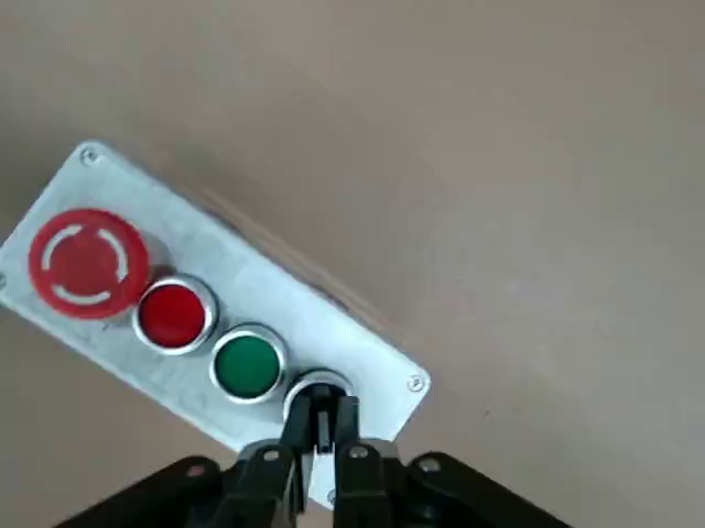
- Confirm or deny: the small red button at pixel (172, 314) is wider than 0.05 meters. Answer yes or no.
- No.
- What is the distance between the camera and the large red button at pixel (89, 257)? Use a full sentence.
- The large red button at pixel (89, 257) appears at a camera distance of 0.144 meters.
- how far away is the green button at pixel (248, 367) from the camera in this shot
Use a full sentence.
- In this image, the depth of the green button at pixel (248, 367) is roughly 0.159 meters.
